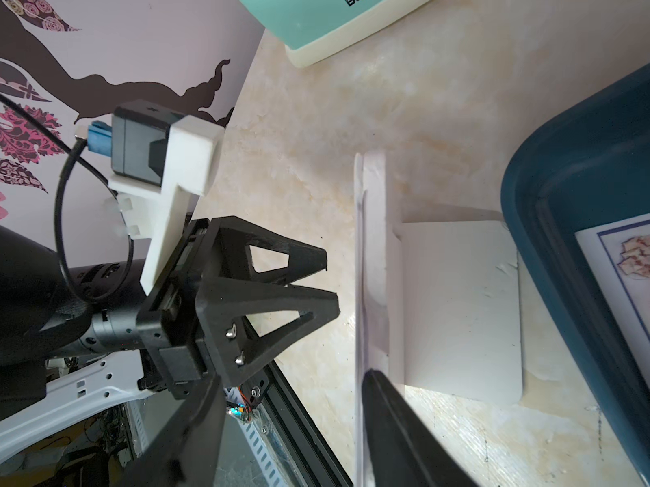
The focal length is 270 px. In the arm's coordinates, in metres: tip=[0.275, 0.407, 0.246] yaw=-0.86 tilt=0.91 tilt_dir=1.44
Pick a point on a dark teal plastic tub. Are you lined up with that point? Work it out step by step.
Dark teal plastic tub: pixel (601, 168)
Going straight down, the gripper lands at: (446, 323)
Gap right in the picture ≈ 0.115 m
Gap up in the picture ≈ 0.115 m
Picture right, in the arm's axes = (cos(yaw), sin(yaw)) = (cos(-0.86), sin(-0.86)) = (0.652, -0.758)
Picture up, in the arm's axes = (-sin(yaw), cos(yaw)) = (0.758, 0.652)
Move = gap right × picture right + gap up × picture up = 0.115 × (0.652, -0.758) + 0.115 × (0.758, 0.652) = (0.162, -0.012) m
New position = tip + move = (0.275, 0.407) + (0.162, -0.012) = (0.437, 0.395) m
Distance to move = √(0.162² + (-0.012)²) = 0.162 m
Lined up (within 0.02 m)? 0.162 ≥ 0.02, so no
